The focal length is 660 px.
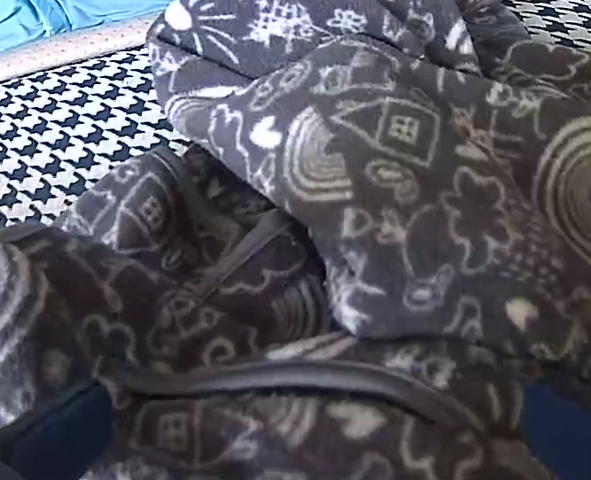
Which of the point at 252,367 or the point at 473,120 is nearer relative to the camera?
the point at 252,367

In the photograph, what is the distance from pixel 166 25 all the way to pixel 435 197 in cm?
16.6

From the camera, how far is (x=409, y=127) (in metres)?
0.222

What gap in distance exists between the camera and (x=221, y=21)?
28.2cm

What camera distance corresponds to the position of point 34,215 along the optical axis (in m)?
0.371

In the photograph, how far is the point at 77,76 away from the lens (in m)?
0.465

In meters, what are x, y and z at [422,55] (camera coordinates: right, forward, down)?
(0.051, 0.260, -0.076)

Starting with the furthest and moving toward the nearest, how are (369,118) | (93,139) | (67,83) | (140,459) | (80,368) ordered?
(67,83), (93,139), (369,118), (80,368), (140,459)

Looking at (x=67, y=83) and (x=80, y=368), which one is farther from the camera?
(x=67, y=83)

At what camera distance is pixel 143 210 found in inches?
10.89

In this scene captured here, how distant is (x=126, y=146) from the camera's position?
1.288 ft

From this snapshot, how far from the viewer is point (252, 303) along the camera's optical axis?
0.787 feet

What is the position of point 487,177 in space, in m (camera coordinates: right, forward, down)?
(0.064, 0.215, -0.021)

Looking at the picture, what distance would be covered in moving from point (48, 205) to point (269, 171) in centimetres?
19.7

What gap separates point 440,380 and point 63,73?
1.306 ft

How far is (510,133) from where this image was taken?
244 mm

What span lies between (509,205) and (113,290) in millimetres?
131

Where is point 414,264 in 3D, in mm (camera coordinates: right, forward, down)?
(35, 194, 7)

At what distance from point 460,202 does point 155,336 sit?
10.7cm

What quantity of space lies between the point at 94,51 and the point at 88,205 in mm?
247

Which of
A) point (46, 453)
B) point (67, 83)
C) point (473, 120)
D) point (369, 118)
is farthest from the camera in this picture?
point (67, 83)

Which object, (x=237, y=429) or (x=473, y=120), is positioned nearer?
(x=237, y=429)

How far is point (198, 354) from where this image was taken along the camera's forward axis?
21.4cm
